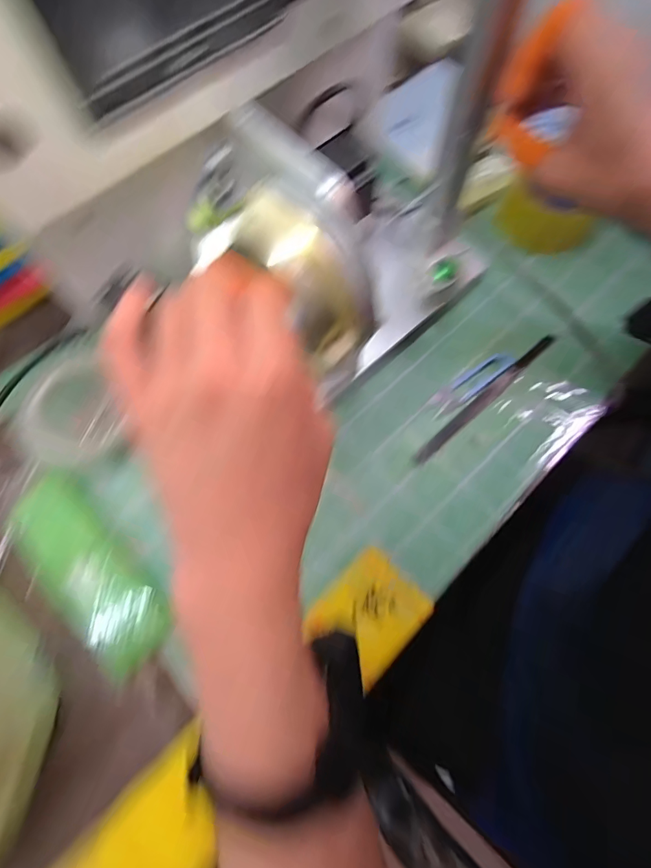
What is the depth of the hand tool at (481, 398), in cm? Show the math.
Edge pixels: (415, 465), (551, 335)
Physical size across the line of sight ≈ 18.4 cm
Size in the image = √((551 - 415)² + (465 - 335)²) = 188 px
Focal length ≈ 410 px
Distance from the camera = focal length × physical size / size in the image = 410 × 18.4 / 188 = 40.1 cm
